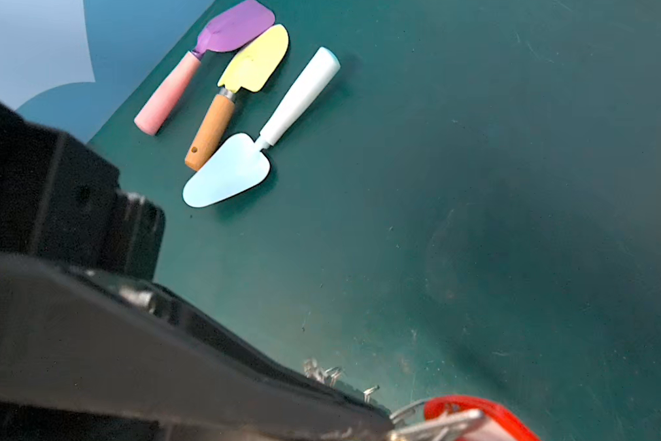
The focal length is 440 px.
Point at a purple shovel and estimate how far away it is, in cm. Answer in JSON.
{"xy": [238, 24], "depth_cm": 52.9}
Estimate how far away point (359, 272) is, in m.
0.38
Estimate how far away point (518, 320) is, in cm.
31.9
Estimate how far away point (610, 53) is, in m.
0.36
